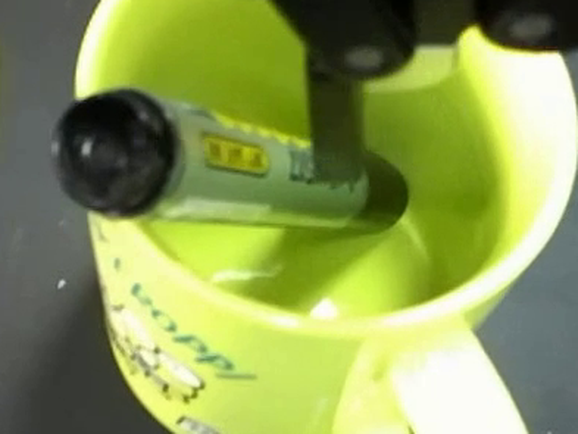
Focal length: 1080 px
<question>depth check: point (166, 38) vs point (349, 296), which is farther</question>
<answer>The farther one is point (349, 296).</answer>
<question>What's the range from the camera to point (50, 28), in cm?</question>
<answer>It's 30.0 centimeters away.</answer>
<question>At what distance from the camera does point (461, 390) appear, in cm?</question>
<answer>Roughly 17.7 centimeters.</answer>
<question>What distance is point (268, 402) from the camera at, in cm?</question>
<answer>I'd say 19.7 centimeters.</answer>
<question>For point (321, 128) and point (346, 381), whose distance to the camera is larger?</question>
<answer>Point (346, 381) is further away.</answer>
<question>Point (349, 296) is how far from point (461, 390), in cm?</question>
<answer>I'd say 8.5 centimeters.</answer>
